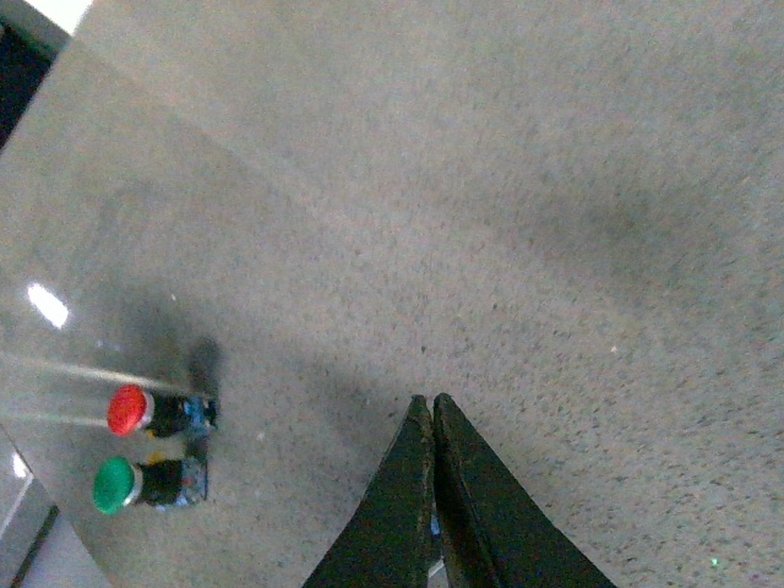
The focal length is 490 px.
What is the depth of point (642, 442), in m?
0.255
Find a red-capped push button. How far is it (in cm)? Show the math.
Location: (129, 410)
Endpoints: (129, 385), (129, 434)
Size in pixels = 434 - 385 = 49 px
Actual size ~ 3.5 cm
Depth = focal length * actual size / size in pixels = 490 * 3.5 / 49 = 35.0 cm
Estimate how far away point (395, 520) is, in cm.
6.6
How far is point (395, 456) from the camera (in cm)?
7.9
